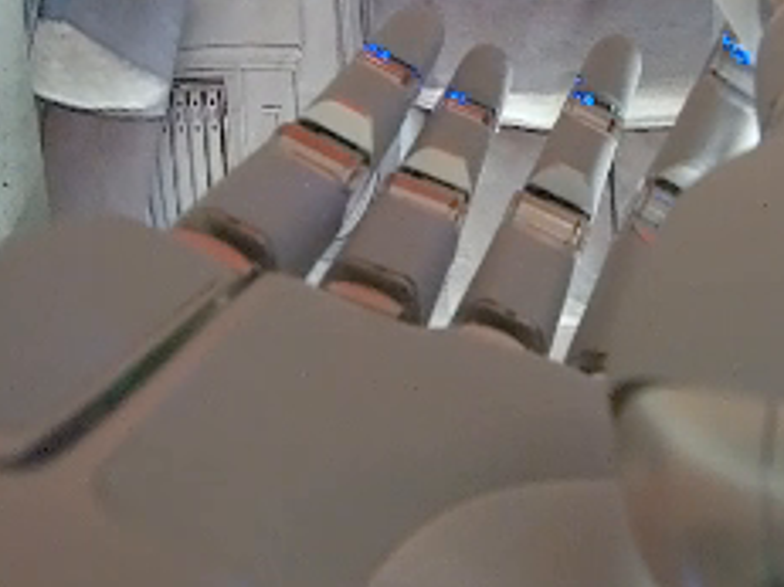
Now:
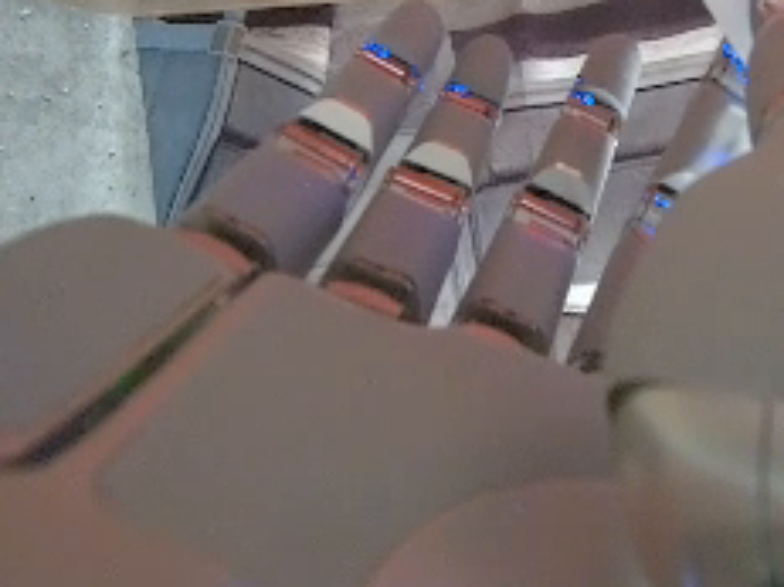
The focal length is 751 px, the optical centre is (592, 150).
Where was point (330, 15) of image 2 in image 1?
out of view
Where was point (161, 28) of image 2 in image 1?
out of view
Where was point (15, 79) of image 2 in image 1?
out of view
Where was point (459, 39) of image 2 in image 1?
out of view
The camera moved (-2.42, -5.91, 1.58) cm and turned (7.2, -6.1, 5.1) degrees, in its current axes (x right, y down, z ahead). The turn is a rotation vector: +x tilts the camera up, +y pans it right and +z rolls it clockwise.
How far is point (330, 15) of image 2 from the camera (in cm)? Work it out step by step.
Same point in image 1: out of view, so can't triangulate
Depth by eye ~ 61.7 cm
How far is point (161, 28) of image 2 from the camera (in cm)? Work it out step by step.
Same point in image 1: out of view, so can't triangulate
Depth by eye ~ 62.6 cm
